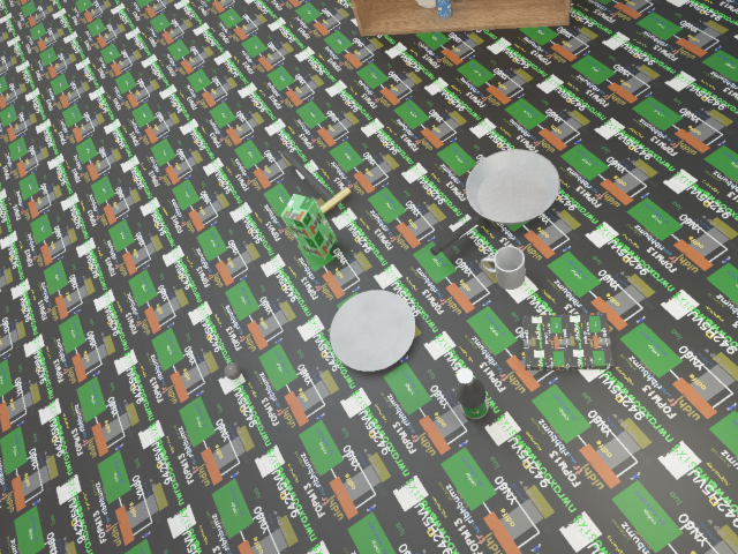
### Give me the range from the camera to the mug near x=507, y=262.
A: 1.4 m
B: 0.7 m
A: 1.4 m

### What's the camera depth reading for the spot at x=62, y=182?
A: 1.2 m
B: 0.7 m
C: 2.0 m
C: 2.0 m

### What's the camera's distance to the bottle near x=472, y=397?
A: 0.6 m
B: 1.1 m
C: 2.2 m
B: 1.1 m

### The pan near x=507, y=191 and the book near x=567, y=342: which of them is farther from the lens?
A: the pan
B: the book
A: the pan

